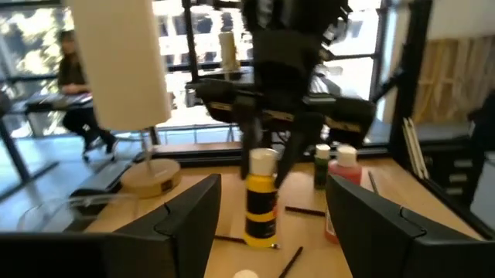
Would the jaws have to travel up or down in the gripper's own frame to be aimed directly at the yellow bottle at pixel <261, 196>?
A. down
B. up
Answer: A
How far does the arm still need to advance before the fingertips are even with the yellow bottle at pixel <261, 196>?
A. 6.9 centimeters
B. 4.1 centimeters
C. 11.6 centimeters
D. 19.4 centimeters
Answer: C
